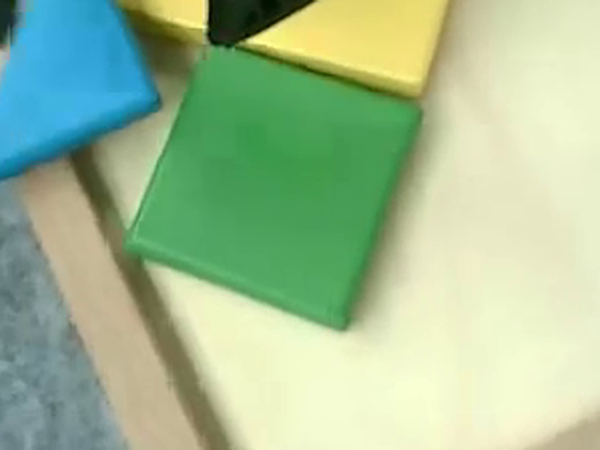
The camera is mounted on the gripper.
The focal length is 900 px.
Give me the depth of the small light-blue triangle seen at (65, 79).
Around 133 millimeters
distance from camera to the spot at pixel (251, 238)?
Around 135 millimeters
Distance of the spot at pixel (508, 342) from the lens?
Around 141 millimeters
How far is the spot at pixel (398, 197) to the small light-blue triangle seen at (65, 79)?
Around 55 millimeters
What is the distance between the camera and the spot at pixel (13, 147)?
Around 131 millimeters
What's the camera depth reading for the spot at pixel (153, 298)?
Around 141 millimeters
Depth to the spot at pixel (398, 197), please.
Around 145 millimeters
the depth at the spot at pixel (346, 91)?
Around 139 millimeters
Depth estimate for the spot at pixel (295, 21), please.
Around 143 millimeters
